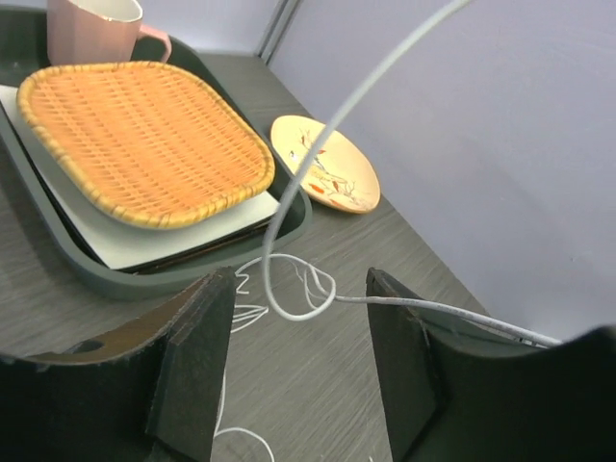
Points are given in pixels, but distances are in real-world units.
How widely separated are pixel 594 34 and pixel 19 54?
26.24 inches

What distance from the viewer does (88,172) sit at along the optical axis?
293mm

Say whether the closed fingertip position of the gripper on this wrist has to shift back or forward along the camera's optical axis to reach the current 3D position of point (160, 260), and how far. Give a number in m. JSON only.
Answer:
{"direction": "forward", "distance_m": 0.174}

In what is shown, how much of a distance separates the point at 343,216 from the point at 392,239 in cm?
9.1

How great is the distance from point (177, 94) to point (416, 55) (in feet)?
1.282

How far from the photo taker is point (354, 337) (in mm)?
427

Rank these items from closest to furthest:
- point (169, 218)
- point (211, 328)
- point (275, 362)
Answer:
point (211, 328) < point (169, 218) < point (275, 362)

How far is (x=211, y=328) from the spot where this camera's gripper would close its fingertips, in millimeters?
47

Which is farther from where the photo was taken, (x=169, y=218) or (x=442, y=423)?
(x=169, y=218)

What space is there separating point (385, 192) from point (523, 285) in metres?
0.274

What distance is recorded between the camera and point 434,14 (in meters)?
0.566

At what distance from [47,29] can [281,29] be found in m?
0.455

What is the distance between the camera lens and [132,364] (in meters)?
0.062

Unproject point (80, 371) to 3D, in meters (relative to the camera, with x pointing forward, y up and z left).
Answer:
(0.047, -0.017, 0.029)

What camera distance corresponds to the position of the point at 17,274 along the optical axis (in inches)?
11.47

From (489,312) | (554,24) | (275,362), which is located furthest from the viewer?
(489,312)

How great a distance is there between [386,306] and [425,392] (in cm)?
3.8

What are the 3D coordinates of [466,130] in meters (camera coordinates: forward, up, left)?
(0.586, 0.160, -0.245)

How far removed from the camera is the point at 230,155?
0.400 metres

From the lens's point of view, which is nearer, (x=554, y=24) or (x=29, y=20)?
(x=29, y=20)

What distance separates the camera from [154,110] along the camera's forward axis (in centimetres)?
39.0

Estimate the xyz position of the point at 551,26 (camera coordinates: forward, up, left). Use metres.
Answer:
(0.487, 0.269, -0.316)

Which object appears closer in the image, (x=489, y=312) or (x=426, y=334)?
(x=426, y=334)

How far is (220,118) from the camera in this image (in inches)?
16.60

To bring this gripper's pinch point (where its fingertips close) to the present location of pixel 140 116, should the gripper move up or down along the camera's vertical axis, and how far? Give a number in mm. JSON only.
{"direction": "up", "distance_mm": 134}

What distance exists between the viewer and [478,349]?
0.068 meters

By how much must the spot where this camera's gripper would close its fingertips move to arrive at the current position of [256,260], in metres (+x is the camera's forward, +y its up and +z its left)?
(0.250, -0.011, 0.052)
